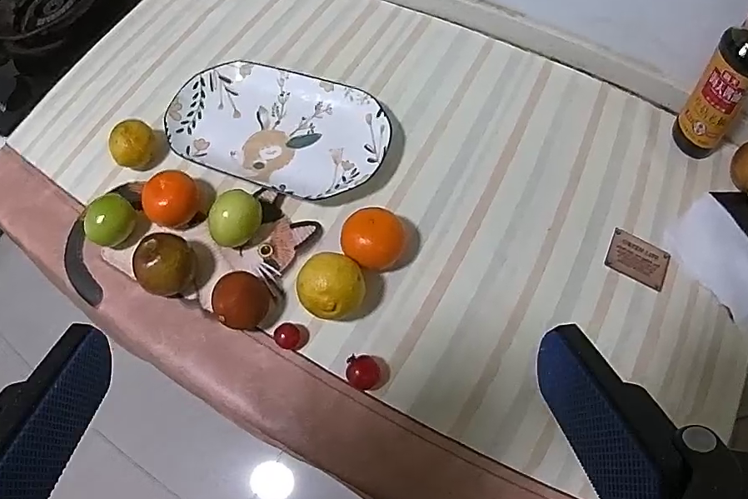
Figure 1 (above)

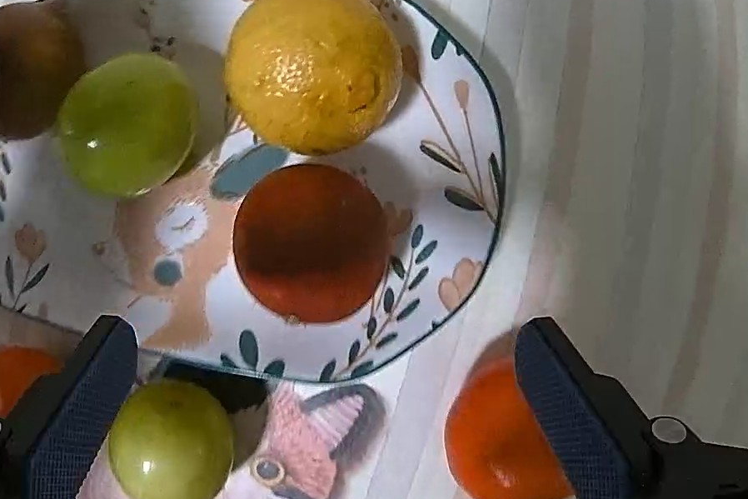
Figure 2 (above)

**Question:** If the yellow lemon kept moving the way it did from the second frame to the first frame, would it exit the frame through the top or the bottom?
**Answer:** the bottom

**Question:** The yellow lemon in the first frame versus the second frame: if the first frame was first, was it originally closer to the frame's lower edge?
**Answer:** yes

